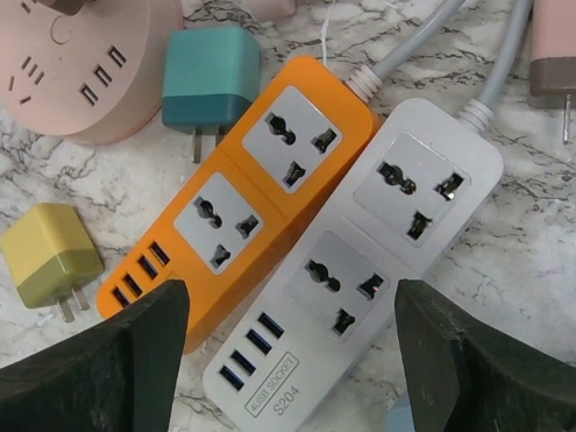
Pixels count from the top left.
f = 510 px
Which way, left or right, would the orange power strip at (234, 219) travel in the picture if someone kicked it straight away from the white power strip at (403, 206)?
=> Left.
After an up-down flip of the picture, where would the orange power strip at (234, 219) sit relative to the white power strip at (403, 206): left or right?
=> Left.
